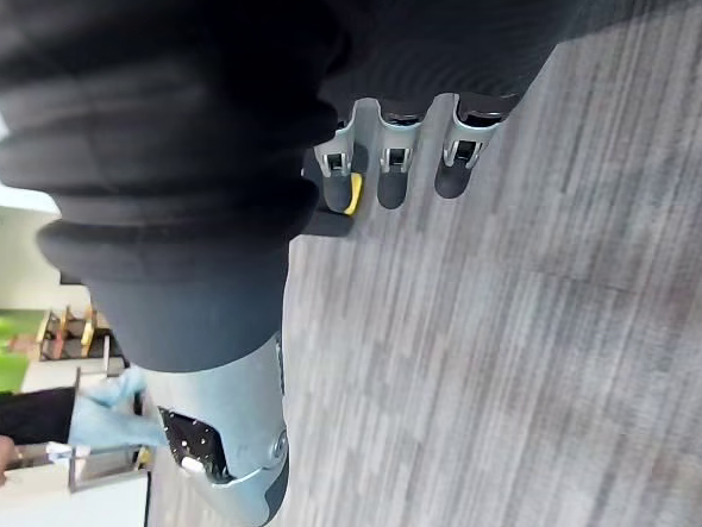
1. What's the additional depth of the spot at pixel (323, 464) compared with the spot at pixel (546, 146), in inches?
about 18.9 inches
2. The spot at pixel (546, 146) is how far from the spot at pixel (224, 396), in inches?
about 29.1 inches
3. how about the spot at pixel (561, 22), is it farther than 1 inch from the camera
yes
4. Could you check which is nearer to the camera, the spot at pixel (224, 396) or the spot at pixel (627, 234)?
the spot at pixel (224, 396)
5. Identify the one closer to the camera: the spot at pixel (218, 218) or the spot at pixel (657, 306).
the spot at pixel (218, 218)
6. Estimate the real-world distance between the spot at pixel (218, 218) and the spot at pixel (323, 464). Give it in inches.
about 50.3 inches
